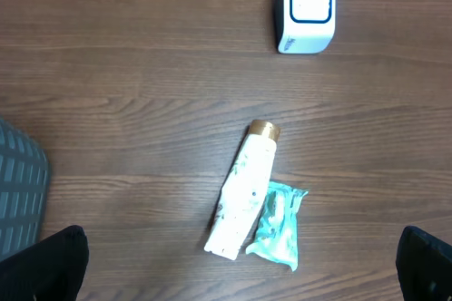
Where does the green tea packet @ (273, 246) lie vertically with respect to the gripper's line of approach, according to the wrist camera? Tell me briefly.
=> That's 254mm down, gripper frame.
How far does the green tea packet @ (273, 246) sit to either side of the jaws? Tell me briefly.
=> It's 52mm right.
